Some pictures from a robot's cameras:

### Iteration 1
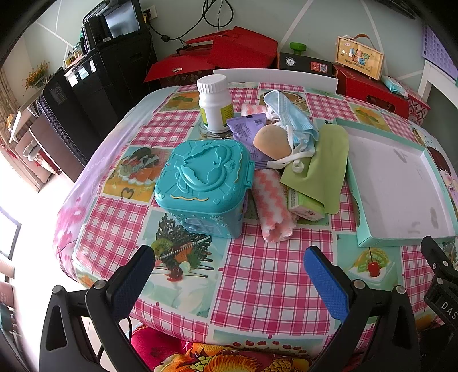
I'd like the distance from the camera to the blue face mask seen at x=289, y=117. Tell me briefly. The camera is 18.8 cm from the blue face mask seen at x=289, y=117.
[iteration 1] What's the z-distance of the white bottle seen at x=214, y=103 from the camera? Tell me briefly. Its depth is about 24.8 cm.

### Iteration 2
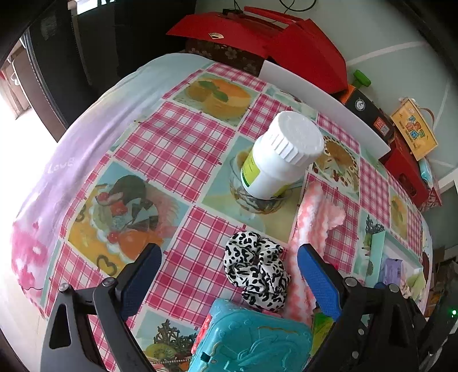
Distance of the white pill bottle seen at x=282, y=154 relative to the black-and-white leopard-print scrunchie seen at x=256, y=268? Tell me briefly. Straight line: 10.1 cm.
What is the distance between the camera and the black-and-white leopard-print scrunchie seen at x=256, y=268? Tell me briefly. 14.9 cm, roughly.
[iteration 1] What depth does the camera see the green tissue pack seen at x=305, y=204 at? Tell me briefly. That's 16.4 cm.

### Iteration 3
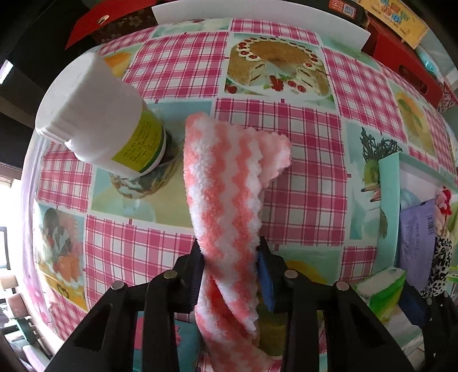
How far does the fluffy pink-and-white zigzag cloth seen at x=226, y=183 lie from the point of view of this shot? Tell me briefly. Its depth is about 10.0 cm.
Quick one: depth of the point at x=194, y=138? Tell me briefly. That's 9.6 cm.
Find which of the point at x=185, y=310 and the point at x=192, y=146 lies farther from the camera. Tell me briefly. Probably the point at x=192, y=146.
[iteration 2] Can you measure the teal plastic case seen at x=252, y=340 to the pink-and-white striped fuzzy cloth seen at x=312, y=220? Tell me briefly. My estimate is 13.3 cm.
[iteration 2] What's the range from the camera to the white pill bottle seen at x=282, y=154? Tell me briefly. Roughly 13.1 cm from the viewpoint.
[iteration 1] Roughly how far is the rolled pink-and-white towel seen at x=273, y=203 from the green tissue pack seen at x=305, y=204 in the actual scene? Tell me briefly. Around 3.3 cm.
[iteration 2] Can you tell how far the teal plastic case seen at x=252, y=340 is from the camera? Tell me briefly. 8.0 cm from the camera.
